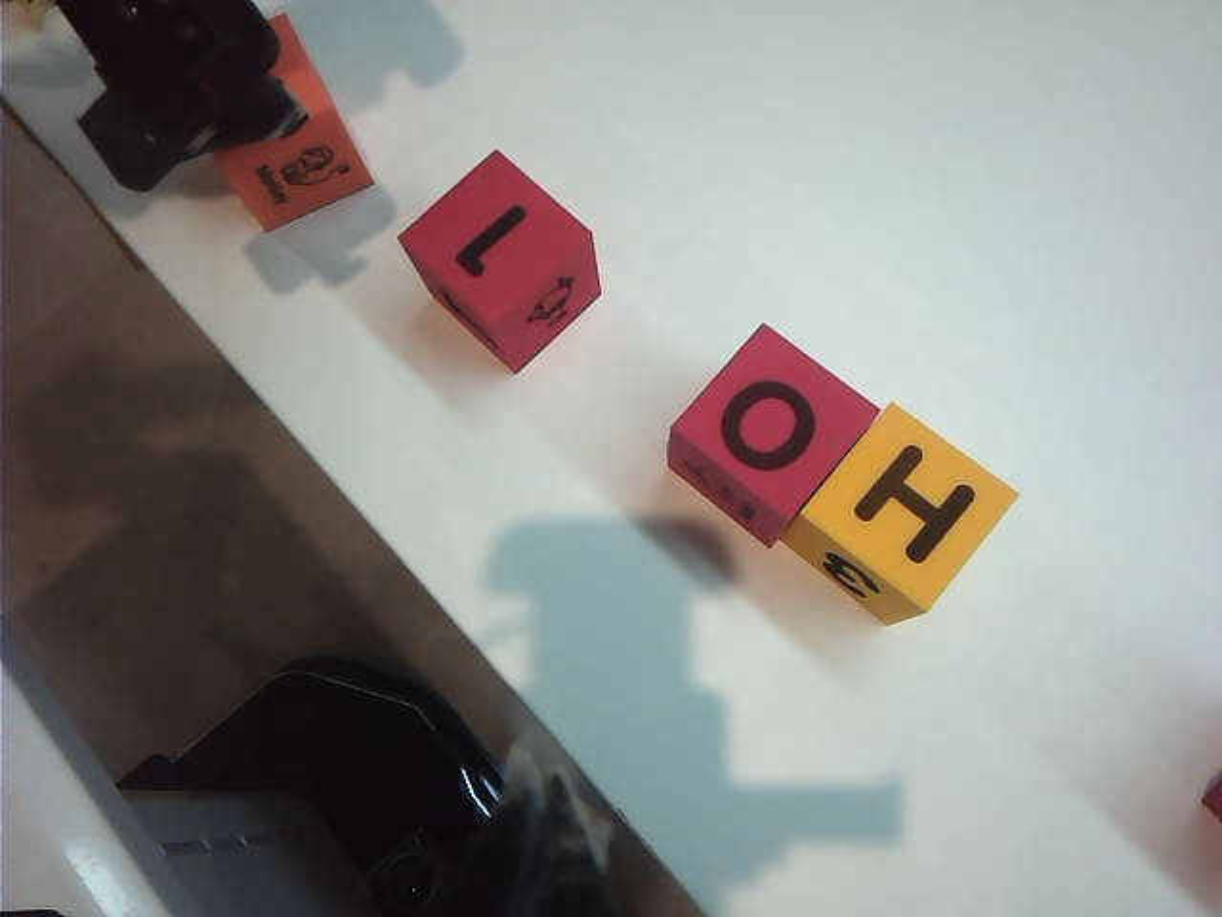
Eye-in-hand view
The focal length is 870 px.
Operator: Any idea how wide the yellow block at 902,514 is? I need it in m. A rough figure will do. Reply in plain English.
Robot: The real width of the yellow block at 902,514 is roughly 0.05 metres.
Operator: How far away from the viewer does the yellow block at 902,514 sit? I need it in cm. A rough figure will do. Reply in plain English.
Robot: Seen from the camera, the yellow block at 902,514 lies at a depth of 28 centimetres.
